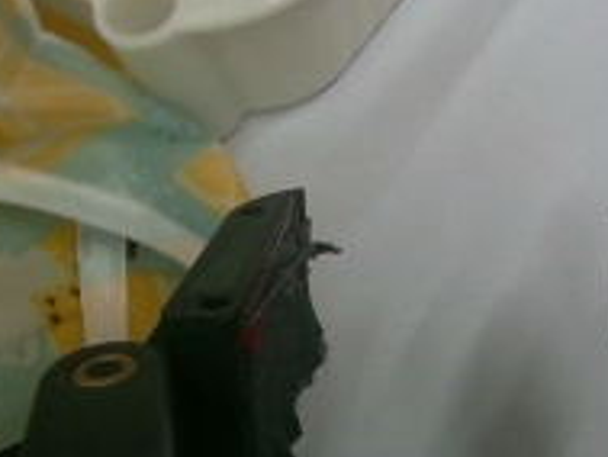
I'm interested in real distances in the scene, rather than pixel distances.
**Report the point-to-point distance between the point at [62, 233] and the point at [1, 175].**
1.2 centimeters

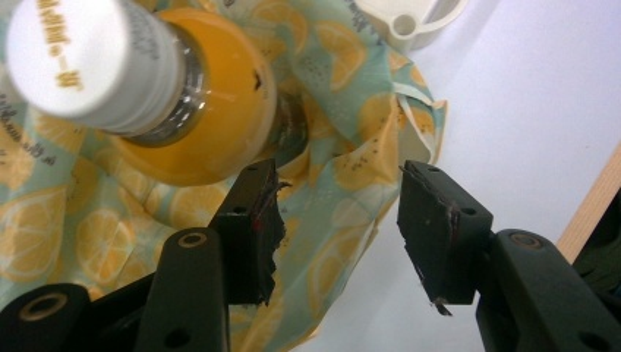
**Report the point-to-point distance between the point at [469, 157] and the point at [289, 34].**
14.0 centimeters

